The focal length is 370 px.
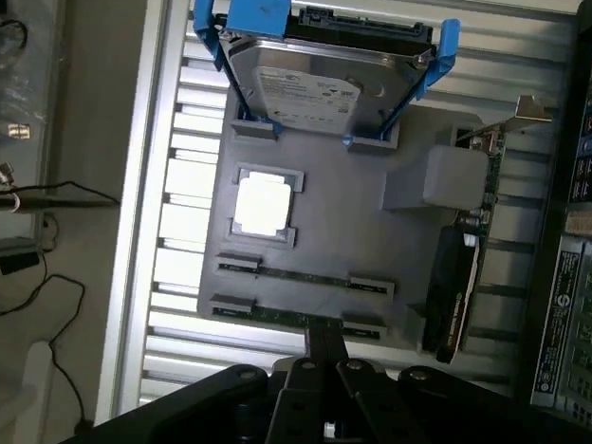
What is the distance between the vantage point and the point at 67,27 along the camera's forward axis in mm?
1133

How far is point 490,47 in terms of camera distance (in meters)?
0.320

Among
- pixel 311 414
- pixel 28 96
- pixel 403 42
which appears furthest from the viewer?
pixel 28 96

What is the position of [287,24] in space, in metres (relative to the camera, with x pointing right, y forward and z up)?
(-0.004, 0.167, 0.088)

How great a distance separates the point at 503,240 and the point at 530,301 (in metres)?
0.054

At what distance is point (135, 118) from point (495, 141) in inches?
11.27

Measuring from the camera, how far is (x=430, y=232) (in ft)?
1.026

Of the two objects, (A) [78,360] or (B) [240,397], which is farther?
(A) [78,360]

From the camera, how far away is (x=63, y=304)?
1185 millimetres

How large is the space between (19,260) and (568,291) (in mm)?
1391

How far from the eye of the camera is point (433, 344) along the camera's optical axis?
26.3cm

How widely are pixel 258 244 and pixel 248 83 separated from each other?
0.460ft

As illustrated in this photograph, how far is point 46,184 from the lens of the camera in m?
1.081

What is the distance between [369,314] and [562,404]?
17.0cm

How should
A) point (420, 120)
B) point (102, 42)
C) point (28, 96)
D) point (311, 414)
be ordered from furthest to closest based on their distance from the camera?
point (102, 42), point (28, 96), point (420, 120), point (311, 414)

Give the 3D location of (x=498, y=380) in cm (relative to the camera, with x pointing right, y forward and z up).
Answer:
(17.9, 32.6, -14.1)

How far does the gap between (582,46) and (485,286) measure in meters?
0.209

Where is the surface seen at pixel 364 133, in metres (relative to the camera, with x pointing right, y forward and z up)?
(0.054, 0.292, 0.069)

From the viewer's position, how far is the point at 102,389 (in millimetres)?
331

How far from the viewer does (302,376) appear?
102 mm

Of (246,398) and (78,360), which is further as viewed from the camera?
(78,360)

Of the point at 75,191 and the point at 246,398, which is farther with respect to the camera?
the point at 75,191

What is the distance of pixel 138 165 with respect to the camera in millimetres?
328
